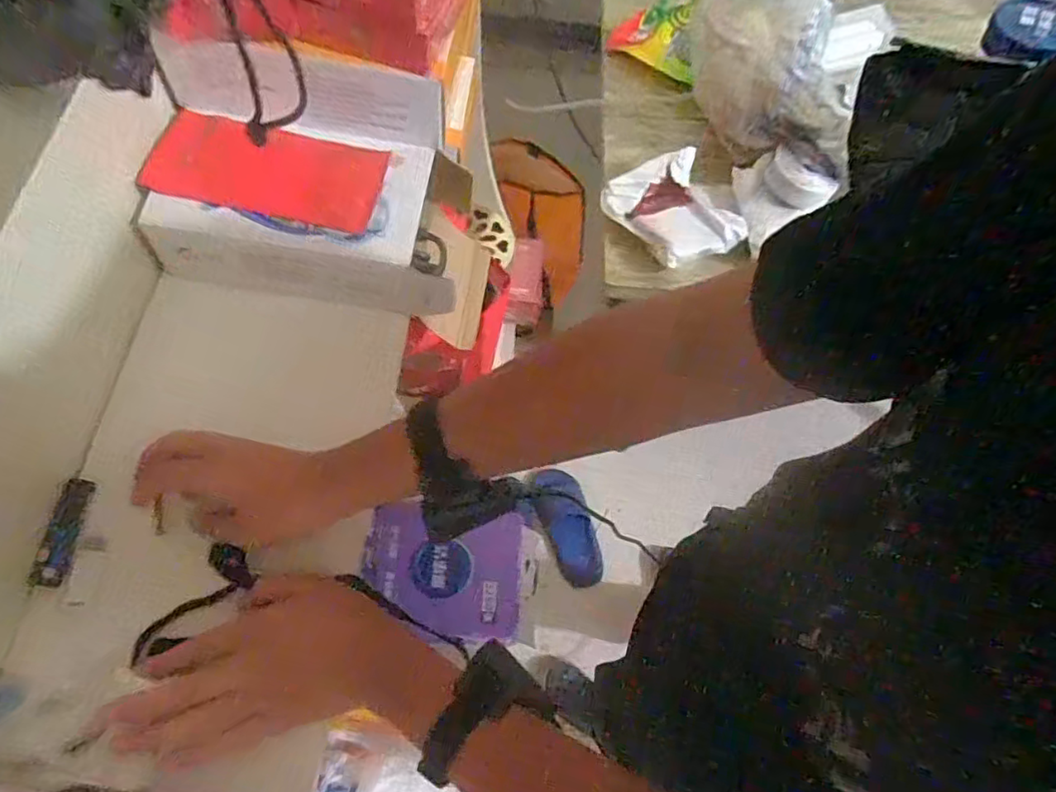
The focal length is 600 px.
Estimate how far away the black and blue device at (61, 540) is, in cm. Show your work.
Edges: (79, 477), (45, 589)
Actual span ≈ 8.5 cm
Span in pixels = √((79 − 45)² + (589 − 477)²) = 117 px
Depth = focal length × actual span ÷ span in pixels = 600 × 8.5 ÷ 117 = 43.6 cm
